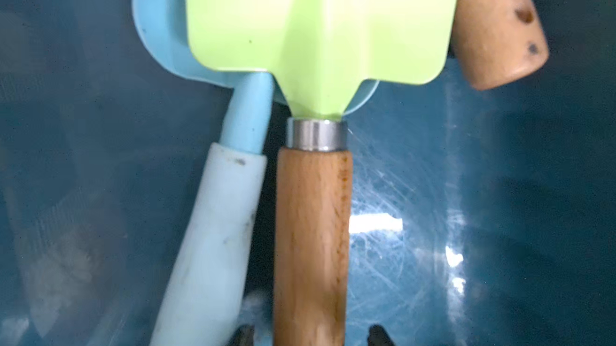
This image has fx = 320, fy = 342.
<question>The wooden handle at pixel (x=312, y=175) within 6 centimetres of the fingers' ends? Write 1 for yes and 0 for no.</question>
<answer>1</answer>
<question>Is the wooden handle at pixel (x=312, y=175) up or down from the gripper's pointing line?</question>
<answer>up</answer>
